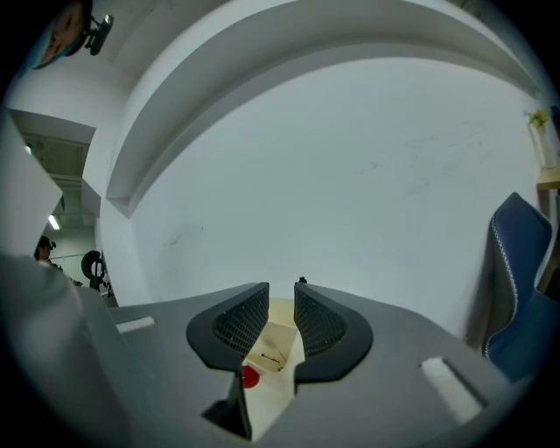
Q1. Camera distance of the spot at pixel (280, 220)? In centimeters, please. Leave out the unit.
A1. 28.0

